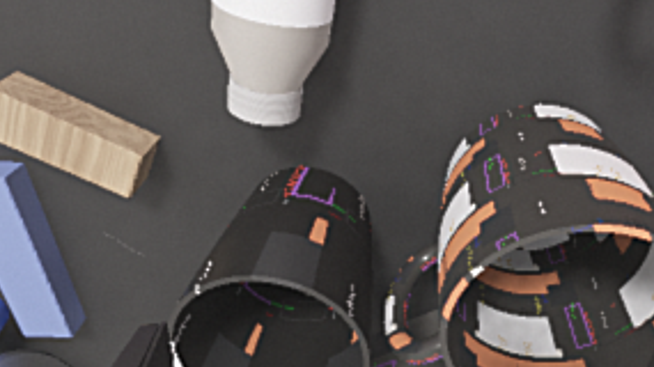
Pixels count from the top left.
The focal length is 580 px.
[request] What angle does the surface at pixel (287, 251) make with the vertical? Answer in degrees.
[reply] 3 degrees
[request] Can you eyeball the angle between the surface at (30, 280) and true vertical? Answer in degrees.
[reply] 89 degrees
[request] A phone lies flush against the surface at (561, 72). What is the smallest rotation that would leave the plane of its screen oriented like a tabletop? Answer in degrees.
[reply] 0 degrees
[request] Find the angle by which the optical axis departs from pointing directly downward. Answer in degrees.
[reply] 31 degrees
